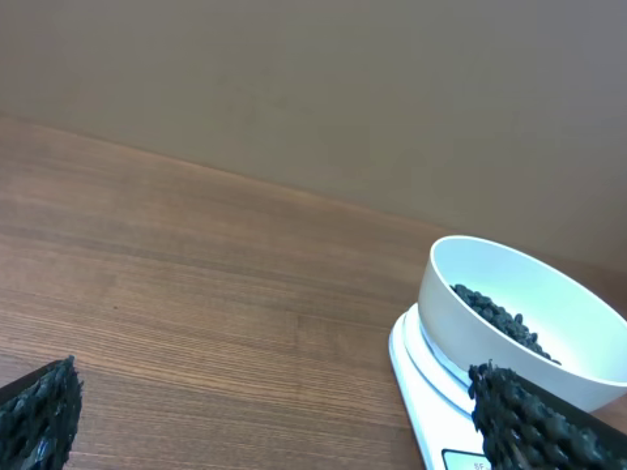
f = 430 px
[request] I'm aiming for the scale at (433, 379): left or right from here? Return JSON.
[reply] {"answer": "right"}
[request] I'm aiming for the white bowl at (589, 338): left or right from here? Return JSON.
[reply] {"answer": "right"}
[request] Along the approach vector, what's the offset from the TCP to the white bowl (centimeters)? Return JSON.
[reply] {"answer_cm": 20.9}
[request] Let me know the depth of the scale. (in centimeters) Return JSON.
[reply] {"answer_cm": 31.8}
